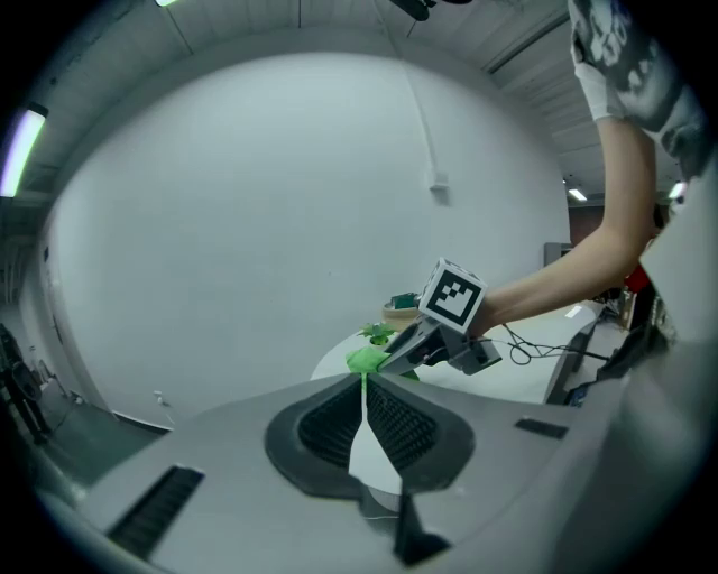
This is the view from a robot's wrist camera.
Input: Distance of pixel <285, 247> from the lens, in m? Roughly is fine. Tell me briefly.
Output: Measured from the camera, pixel <285, 247> is 0.60 metres away.
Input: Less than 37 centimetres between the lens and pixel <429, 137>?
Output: No
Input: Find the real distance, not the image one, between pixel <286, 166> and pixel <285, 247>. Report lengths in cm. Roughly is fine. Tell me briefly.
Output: A straight line from pixel <286, 166> to pixel <285, 247> would be 32 centimetres long.
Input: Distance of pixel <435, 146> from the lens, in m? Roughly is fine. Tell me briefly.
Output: Along the camera's viewing axis, pixel <435, 146> is 0.64 metres out.
